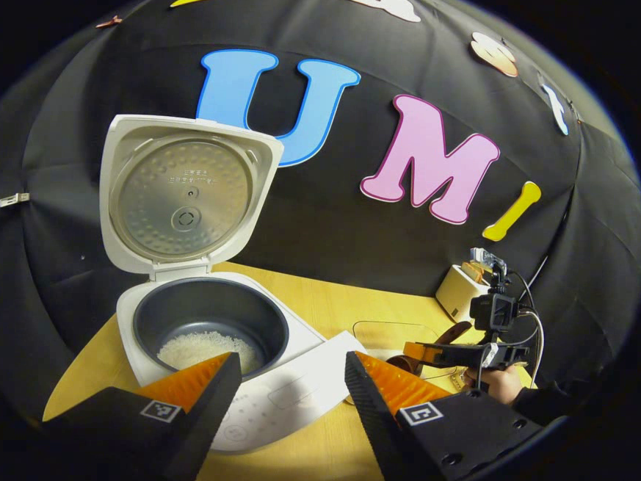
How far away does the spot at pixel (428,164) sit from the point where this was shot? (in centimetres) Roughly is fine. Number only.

51

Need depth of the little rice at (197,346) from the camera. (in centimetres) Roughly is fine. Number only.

30

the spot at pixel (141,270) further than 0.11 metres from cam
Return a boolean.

True

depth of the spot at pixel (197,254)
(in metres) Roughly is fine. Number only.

0.34

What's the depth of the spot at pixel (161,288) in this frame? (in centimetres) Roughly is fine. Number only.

27

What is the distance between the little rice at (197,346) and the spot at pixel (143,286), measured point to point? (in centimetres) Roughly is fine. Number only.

14

